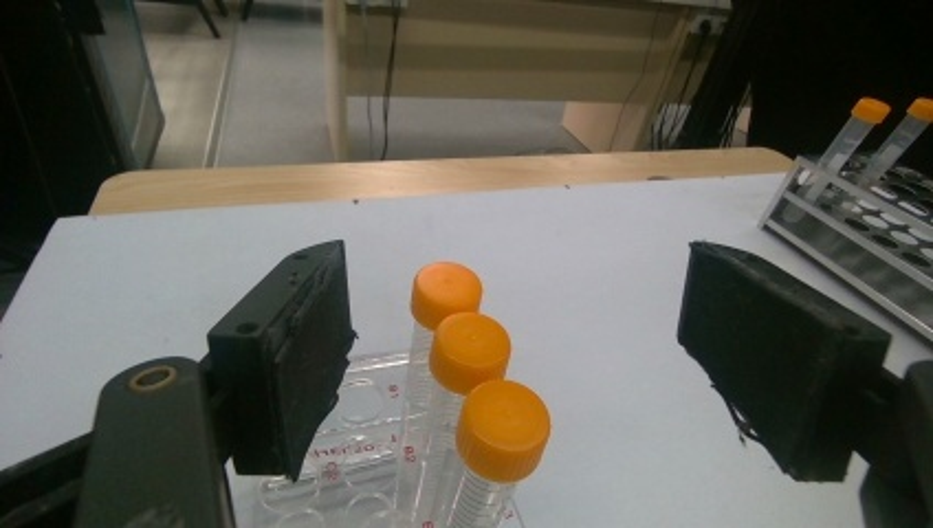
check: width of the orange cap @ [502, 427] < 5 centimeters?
Yes.
